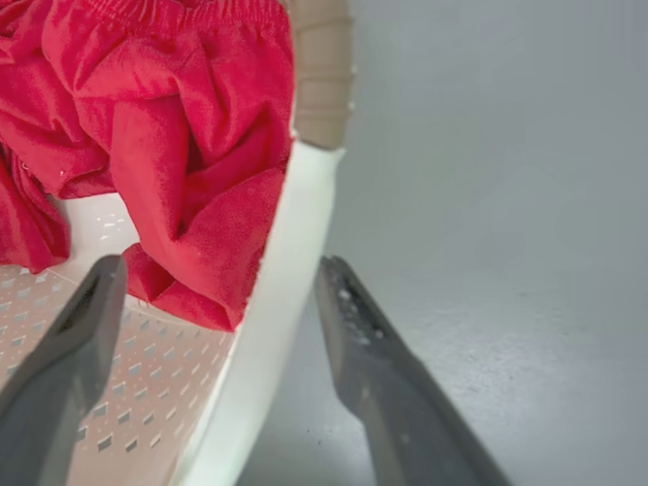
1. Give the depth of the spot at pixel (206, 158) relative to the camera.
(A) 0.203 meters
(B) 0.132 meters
(A) 0.203 meters
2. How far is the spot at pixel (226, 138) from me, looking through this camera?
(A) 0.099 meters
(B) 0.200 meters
(B) 0.200 meters
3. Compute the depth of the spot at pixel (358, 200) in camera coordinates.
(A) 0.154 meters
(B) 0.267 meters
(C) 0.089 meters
(B) 0.267 meters
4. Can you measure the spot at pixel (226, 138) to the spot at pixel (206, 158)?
0.013 meters.
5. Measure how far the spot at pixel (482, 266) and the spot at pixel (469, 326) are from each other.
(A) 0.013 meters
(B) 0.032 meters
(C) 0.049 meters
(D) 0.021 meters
(B) 0.032 meters
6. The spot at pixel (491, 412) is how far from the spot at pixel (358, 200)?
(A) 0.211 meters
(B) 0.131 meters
(B) 0.131 meters
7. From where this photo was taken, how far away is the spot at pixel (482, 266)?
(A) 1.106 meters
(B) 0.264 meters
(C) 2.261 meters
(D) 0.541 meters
(B) 0.264 meters
